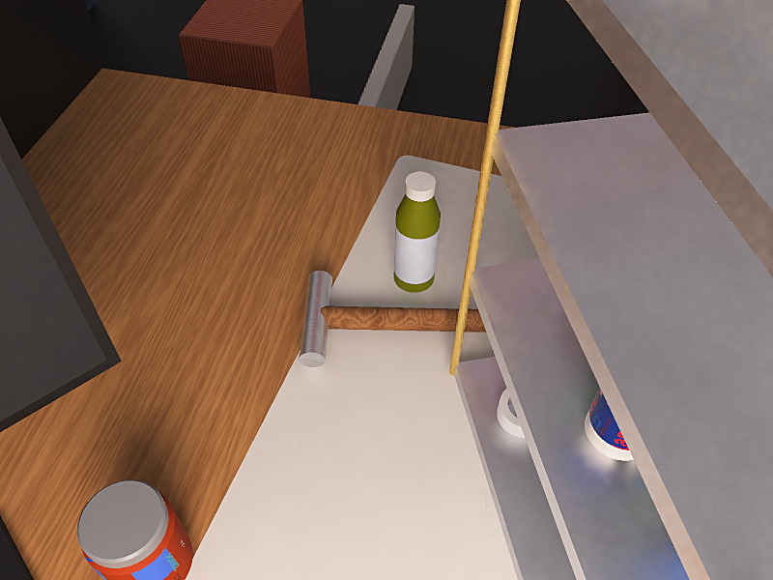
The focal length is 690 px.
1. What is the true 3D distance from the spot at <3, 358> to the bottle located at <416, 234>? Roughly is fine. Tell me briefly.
39 centimetres
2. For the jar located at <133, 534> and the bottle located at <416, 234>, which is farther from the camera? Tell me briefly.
The bottle is more distant.
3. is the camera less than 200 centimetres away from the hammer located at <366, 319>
Yes
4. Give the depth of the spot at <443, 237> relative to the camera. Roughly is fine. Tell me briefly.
Looks like 83 centimetres.
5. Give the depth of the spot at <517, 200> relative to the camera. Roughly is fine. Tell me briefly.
Somewhere near 44 centimetres.
